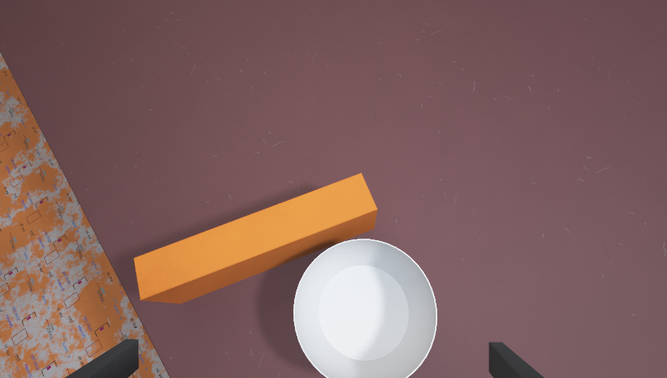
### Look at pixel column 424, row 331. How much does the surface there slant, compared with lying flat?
74 deg.

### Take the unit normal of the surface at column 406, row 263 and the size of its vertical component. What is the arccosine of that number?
77 deg.

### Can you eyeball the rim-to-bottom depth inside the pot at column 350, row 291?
5.8 cm.

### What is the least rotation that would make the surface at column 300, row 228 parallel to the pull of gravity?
90 deg.

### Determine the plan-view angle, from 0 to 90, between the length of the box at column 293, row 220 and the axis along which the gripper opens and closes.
21 deg.

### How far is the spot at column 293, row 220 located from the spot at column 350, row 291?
11.5 cm.

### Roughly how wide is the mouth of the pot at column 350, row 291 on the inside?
13.6 cm.

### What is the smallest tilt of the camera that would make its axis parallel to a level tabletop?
69 deg.

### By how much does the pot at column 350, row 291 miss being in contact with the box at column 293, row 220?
1.4 cm.

